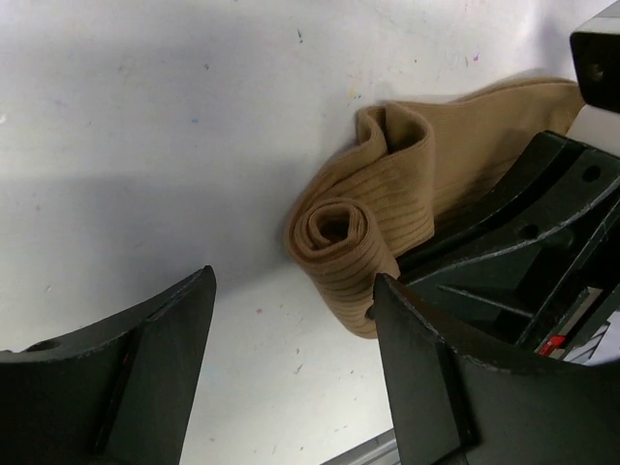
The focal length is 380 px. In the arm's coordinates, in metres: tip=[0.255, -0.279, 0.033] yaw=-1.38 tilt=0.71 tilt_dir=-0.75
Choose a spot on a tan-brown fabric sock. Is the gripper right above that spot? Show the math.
Tan-brown fabric sock: at (424, 160)
Spot straight below the gripper: (266, 255)
Offset right in the image ≈ 0.061 m
Offset up in the image ≈ 0.040 m
Image right, in the arm's axes = (cos(yaw), sin(yaw)) = (cos(-1.38), sin(-1.38)) = (0.190, -0.982)
Image up, in the arm's axes = (-sin(yaw), cos(yaw)) = (0.982, 0.190)
Move = offset right × image right + offset up × image up = 0.061 × (0.190, -0.982) + 0.040 × (0.982, 0.190) = (0.051, -0.052) m
Goal = tip + move = (0.255, -0.279) + (0.051, -0.052) = (0.306, -0.331) m
Distance to move = √(0.051² + (-0.052)²) = 0.073 m
Lined up (within 0.02 m)? 0.073 ≥ 0.02, so no
